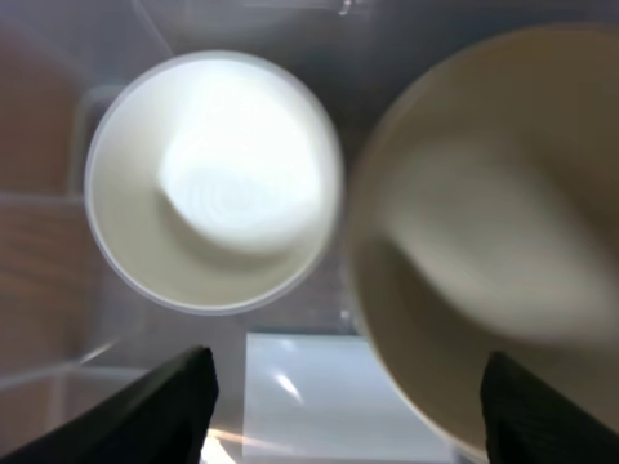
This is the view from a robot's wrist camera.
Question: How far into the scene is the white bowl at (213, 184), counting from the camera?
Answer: Its depth is about 8.8 in.

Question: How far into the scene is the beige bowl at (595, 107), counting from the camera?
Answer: Its depth is about 6.8 in.

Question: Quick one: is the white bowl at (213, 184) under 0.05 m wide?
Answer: no

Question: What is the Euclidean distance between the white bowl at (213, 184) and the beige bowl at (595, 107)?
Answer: It comes to 7.2 in.

